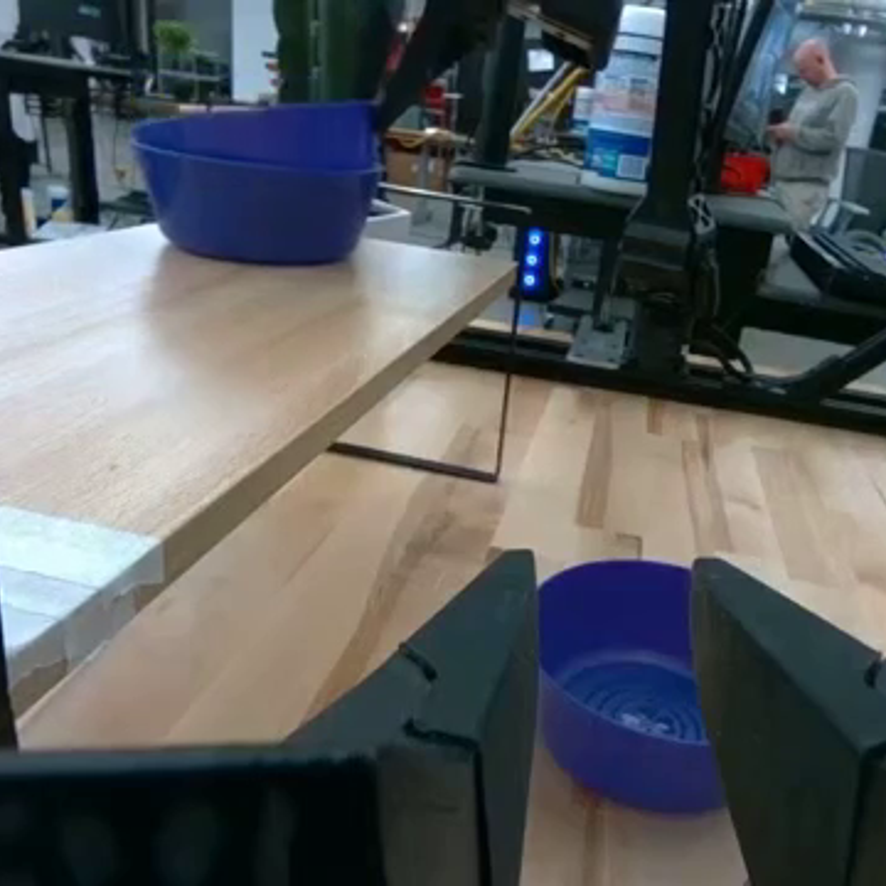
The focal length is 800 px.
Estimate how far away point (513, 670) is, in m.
0.08
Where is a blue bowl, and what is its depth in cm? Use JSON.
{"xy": [306, 136], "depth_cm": 39.1}
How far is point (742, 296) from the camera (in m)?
1.10
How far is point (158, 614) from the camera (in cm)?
36.5
